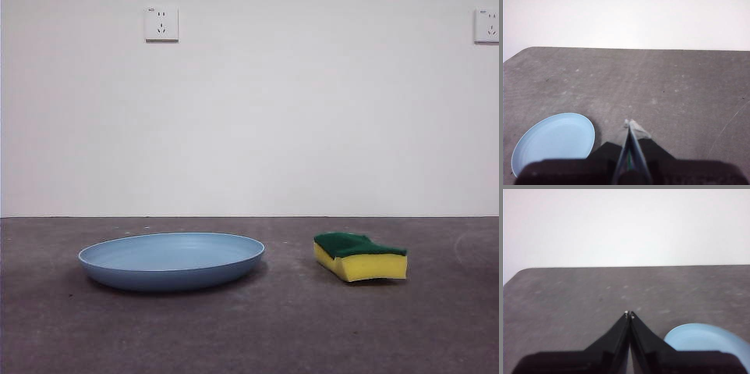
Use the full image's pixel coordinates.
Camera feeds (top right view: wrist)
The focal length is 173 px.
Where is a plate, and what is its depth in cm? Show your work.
Location: (555, 140)
Endpoints: (513, 152), (594, 129)
Size in the image = √((594 - 513)² + (152 - 129)²) = 84 px
Real size ≈ 20.4 cm
Depth = focal length × real size / size in the image = 173 × 20.4 / 84 = 42.0 cm
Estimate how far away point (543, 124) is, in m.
0.49
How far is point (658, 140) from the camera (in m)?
0.43
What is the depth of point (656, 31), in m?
0.75
